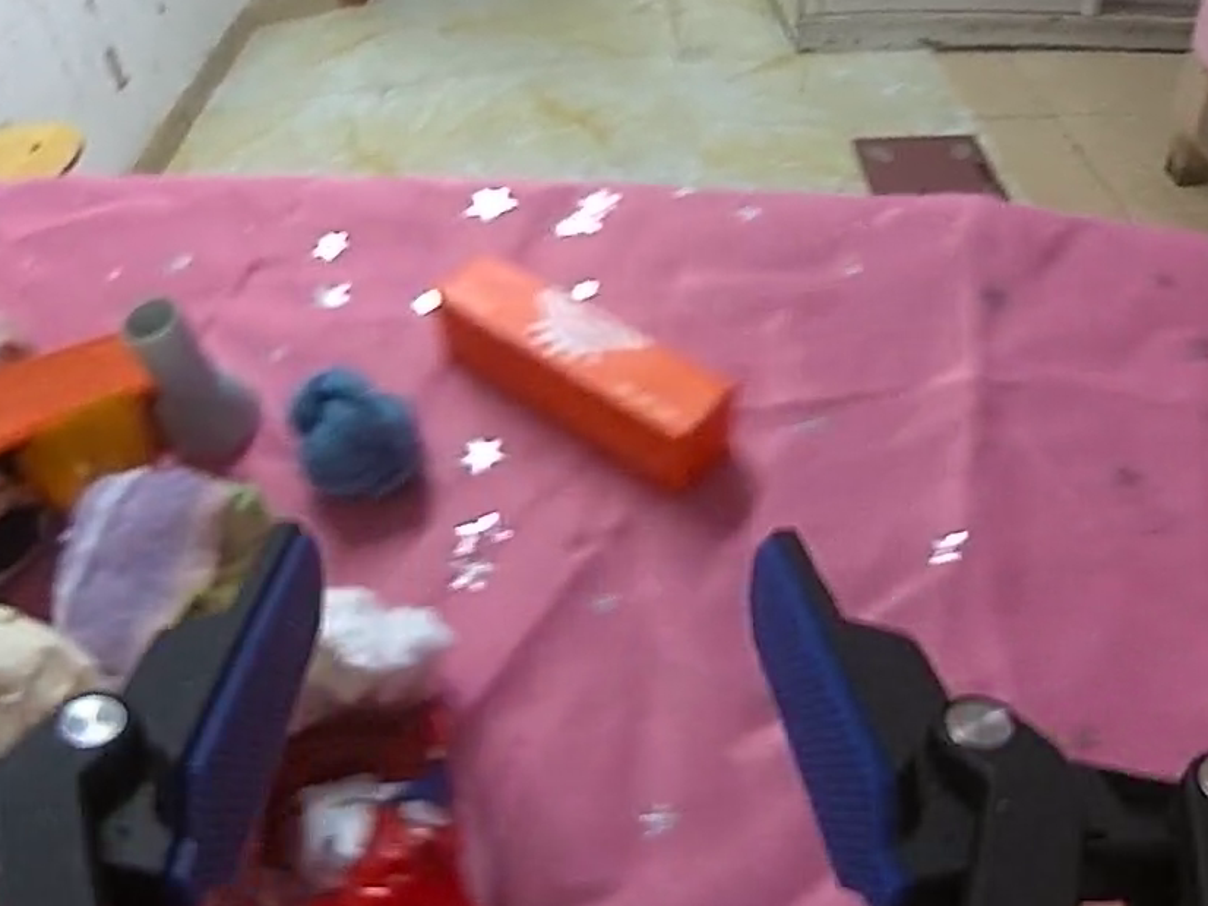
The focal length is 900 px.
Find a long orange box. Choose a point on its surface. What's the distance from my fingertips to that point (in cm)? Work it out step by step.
Where the fingertips would meet: at (542, 584), depth ≈ 12.9 cm
Long orange box: at (594, 372), depth ≈ 23.4 cm
Forward = object depth - fingertip depth = 23.4 - 12.9 = 10.5 cm
Right of the fingertips ≈ 1.4 cm
Down from the fingertips ≈ -2.7 cm
Straight-line distance = √(forward² + right² + down²) = √(10.5² + 1.4² + (-2.7)²) = 10.9 cm
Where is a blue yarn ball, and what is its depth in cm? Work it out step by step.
Pixel: (353, 431)
Opposite edges: (332, 370), (377, 503)
Size in pixels = √((377 - 332)² + (503 - 370)²) = 140 px
Actual size ≈ 3.7 cm
Distance from the camera = focal length · actual size / size in pixels = 900 · 3.7 / 140 = 23.8 cm
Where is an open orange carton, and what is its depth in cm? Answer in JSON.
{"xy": [38, 409], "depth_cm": 22.6}
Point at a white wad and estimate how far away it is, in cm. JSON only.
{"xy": [2, 687], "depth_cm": 15.9}
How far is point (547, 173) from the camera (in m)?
1.704
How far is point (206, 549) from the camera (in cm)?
20.6
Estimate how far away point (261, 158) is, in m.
1.929
